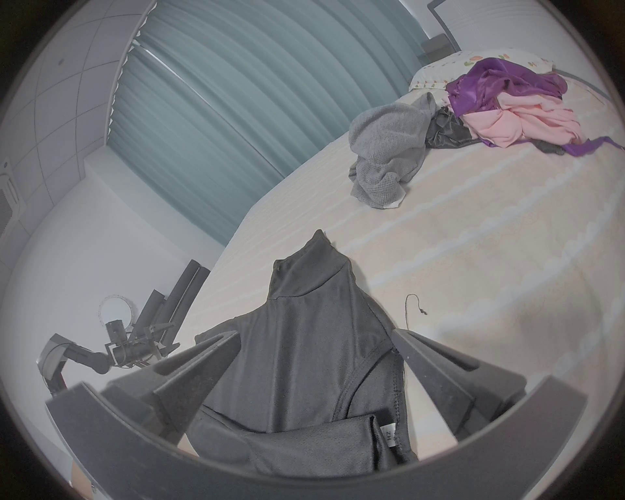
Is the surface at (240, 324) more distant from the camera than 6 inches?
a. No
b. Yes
b.

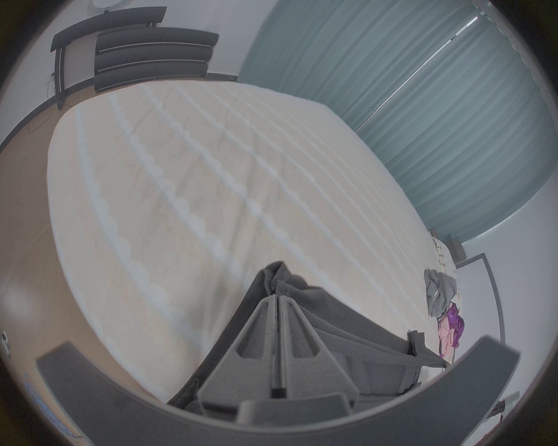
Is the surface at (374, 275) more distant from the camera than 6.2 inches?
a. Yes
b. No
a.

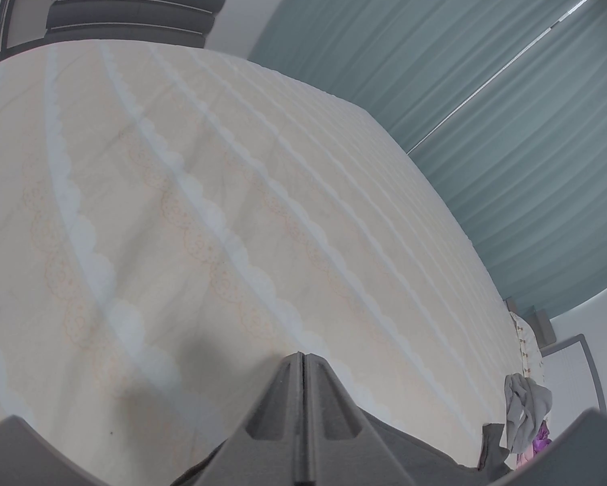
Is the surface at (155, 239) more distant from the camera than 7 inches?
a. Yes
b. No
b.

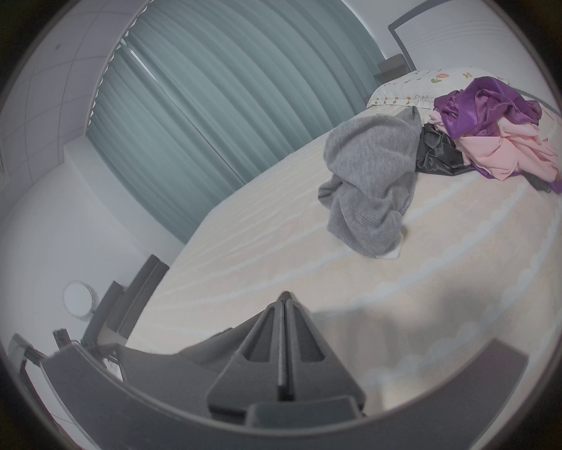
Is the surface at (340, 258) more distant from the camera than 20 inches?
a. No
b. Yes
a.

